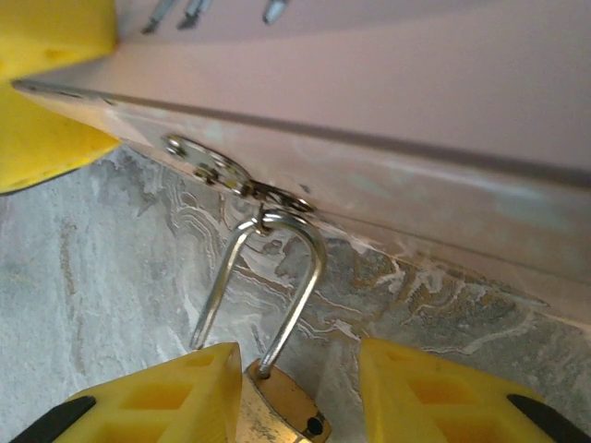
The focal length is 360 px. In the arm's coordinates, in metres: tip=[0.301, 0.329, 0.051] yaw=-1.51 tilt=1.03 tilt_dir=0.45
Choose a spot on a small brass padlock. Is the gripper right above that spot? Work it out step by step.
Small brass padlock: pixel (278, 413)
Going straight down, the gripper lands at: (348, 365)
Gap right in the image ≈ -0.016 m
Gap up in the image ≈ -0.014 m
Image right, in the arm's axes = (cos(yaw), sin(yaw)) = (cos(-1.51), sin(-1.51)) = (0.061, -0.998)
Image up, in the arm's axes = (-sin(yaw), cos(yaw)) = (0.998, 0.061)
Move = gap right × image right + gap up × image up = -0.016 × (0.061, -0.998) + (-0.014) × (0.998, 0.061) = (-0.015, 0.015) m
Goal = tip + move = (0.301, 0.329) + (-0.015, 0.015) = (0.286, 0.344) m
Distance to move = √((-0.015)² + 0.015²) = 0.021 m
Lined up (within 0.02 m)? 0.021 ≥ 0.02, so no
